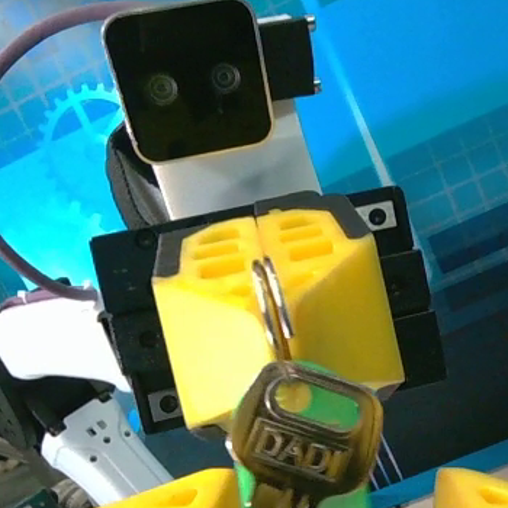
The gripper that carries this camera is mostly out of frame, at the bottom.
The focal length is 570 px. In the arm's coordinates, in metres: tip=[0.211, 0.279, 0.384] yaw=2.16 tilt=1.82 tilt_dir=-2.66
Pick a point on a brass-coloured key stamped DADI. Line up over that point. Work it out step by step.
Brass-coloured key stamped DADI: at (304, 433)
Where the gripper would land: (335, 496)
Offset right in the image ≈ 0.001 m
Offset up in the image ≈ -0.007 m (as if seen from straight overhead; perspective puts the point's pixel above the landing spot)
Image right, in the arm's axes = (cos(yaw), sin(yaw)) = (cos(2.16), sin(2.16)) = (-0.556, 0.831)
Image up, in the arm's axes = (-sin(yaw), cos(yaw)) = (-0.831, -0.556)
Move = offset right × image right + offset up × image up = 0.001 × (-0.556, 0.831) + (-0.007) × (-0.831, -0.556) = (0.005, 0.005) m
Goal = tip + move = (0.211, 0.279) + (0.005, 0.005) = (0.216, 0.284) m
Length of the move = √(0.005² + 0.005²) = 0.007 m
Lined up before moving (within 0.02 m)? 0.007 < 0.02, so yes
